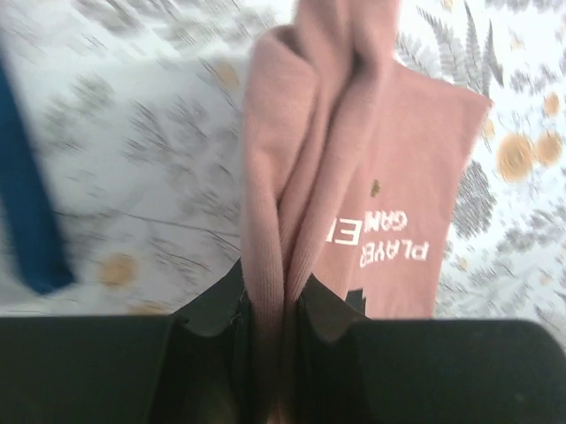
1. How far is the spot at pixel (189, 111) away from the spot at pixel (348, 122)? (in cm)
10.7 cm
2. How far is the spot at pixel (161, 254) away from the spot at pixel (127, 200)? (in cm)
3.8 cm
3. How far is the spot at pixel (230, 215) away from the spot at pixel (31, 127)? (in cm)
11.8 cm
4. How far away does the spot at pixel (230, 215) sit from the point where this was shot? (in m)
0.222 m
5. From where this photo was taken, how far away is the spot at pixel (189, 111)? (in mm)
205 mm
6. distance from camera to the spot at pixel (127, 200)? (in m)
0.202 m
